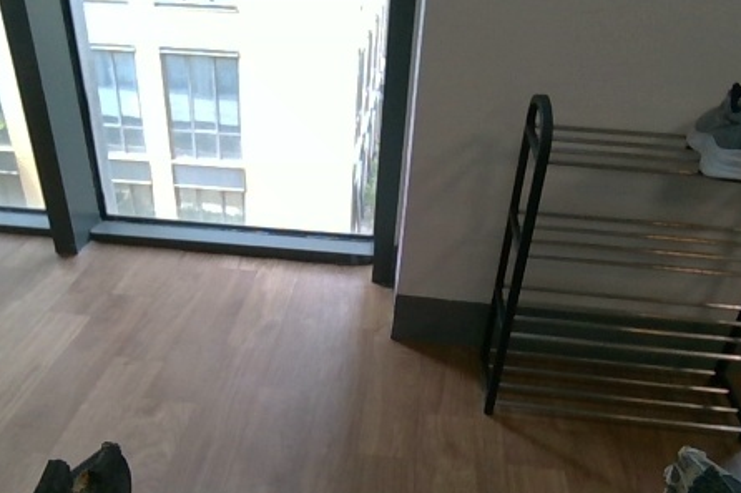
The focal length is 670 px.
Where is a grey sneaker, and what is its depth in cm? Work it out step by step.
Pixel: (730, 136)
Endpoints: (722, 178), (739, 85)
Size in the image = √((739 - 722)² + (178 - 85)²) = 95 px
Real size ≈ 12.5 cm
Distance = focal length × real size / size in the image = 670 × 12.5 / 95 = 88.2 cm
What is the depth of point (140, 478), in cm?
99.4
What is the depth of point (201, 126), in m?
1.751
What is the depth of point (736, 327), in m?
1.209
